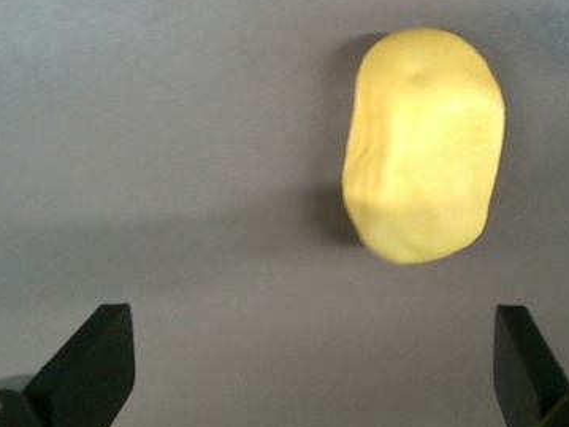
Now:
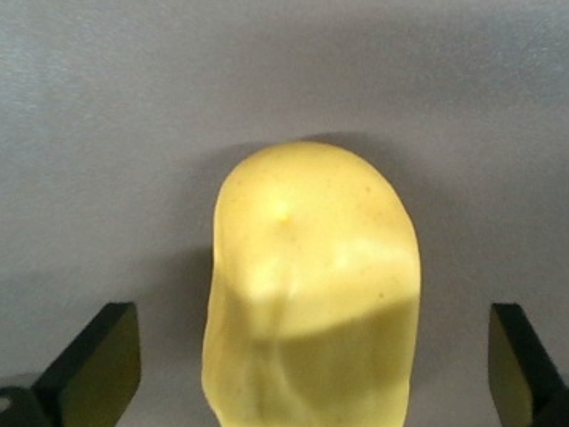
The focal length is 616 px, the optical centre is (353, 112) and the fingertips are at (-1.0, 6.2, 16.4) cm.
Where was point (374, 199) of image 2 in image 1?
[476, 65]
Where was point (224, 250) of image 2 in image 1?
[368, 96]
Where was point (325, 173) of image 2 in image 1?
[444, 46]
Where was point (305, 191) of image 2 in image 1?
[431, 56]
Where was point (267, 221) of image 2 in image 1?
[405, 74]
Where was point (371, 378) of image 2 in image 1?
[469, 183]
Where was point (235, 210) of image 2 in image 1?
[380, 68]
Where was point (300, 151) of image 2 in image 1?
[426, 33]
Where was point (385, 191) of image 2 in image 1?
[484, 65]
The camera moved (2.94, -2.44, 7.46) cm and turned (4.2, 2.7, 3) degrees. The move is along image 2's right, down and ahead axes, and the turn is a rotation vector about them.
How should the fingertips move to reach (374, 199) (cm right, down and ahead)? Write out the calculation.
In image 1: (476, 65)
Lens distortion: small
Without the rotation = (476, 65) rotated by (-4.2, -2.7, -3) degrees = (444, 105)
Parallax in y = 105 - 199 = -94 px
Pixels from centre = 105 - 112 = -7 px
Depth = (focal length × move down - pixels from centre × move ahead) / parallax = (616 × (-2.44) - (-7) × 7.46) / (-94) = (-1503.04 - (-52.22)) / (-94) = -1450.82 / (-94) = 15.4 cm
Right of the camera = (x - centre x) × depth / focal length = (374 - 353) × 15.4 / 616 = 0.5 cm
Down from the camera = (y - centre y) × depth / focal length = (199 - 112) × 15.4 / 616 = 2.2 cm
From the fingertips = (right, down, depth) - fingertips = (0.5, 2.2, 15.4) - (-1.0, 6.2, 16.4) = (1.5, -4.0, -1.0) cm
Is that point where the fingertips would close? no
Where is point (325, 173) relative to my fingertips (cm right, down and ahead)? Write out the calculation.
In image 1: (444, 46)
Lens distortion: small
Without the rotation = (444, 46) rotated by (-4.2, -2.7, -3) degrees = (412, 88)
Parallax in x = 412 - 325 = 87 px
Pixels from centre = 412 - 353 = 59 px
Depth = (focal length × move right - pixels from centre × move ahead) / parallax = (616 × 2.94 - 59 × 7.46) / 87 = (1811.04 - 440.14) / 87 = 1370.9 / 87 = 15.8 cm
Right of the camera = (x - centre x) × depth / focal length = (325 - 353) × 15.8 / 616 = -0.7 cm
Down from the camera = (y - centre y) × depth / focal length = (173 - 112) × 15.8 / 616 = 1.6 cm
From the fingertips = (right, down, depth) - fingertips = (-0.7, 1.6, 15.8) - (-1.0, 6.2, 16.4) = (0.3, -4.6, -0.6) cm
Is that point where the fingertips would close? no
